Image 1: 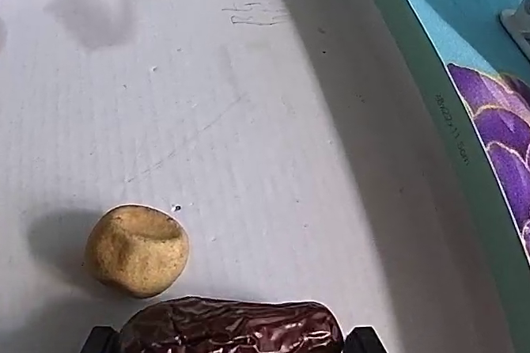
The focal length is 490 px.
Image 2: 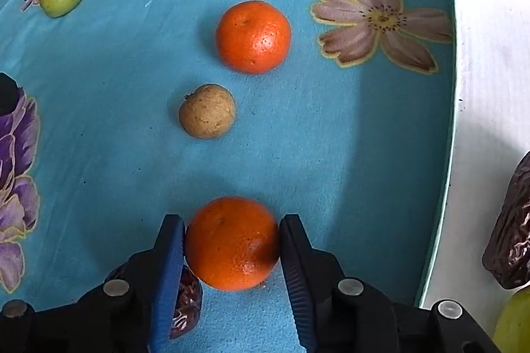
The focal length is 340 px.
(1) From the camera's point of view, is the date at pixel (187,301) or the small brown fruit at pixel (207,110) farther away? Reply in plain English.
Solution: Of the two, the small brown fruit at pixel (207,110) and the date at pixel (187,301), the farther is the small brown fruit.
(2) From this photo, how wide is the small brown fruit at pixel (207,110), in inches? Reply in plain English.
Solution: Width-wise, the small brown fruit at pixel (207,110) comes in at 1.1 inches.
